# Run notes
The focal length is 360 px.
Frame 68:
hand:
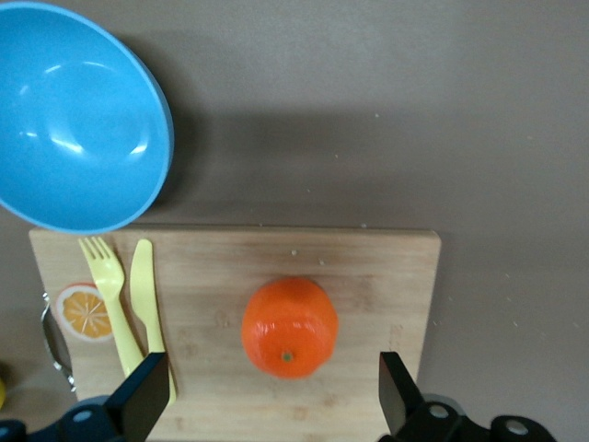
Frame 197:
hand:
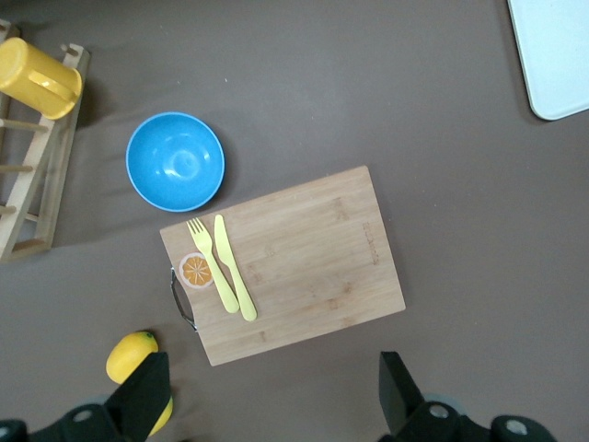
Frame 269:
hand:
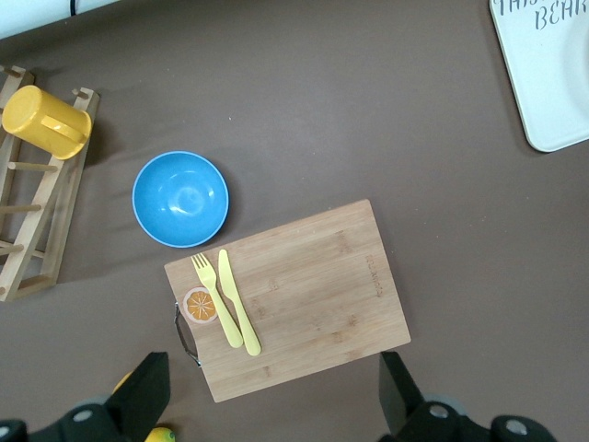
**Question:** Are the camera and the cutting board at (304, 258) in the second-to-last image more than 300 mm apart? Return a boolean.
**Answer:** True

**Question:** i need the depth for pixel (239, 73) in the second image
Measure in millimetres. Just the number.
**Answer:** 520

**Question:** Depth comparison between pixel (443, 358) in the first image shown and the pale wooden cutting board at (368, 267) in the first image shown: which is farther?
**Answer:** pixel (443, 358) in the first image shown

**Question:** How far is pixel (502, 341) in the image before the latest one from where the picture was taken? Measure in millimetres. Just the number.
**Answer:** 588

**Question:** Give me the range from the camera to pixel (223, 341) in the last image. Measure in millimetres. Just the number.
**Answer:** 554

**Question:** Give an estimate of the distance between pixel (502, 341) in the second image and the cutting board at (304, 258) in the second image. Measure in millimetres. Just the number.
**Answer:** 361

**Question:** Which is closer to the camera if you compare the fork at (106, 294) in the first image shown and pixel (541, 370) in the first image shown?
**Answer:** fork at (106, 294) in the first image shown

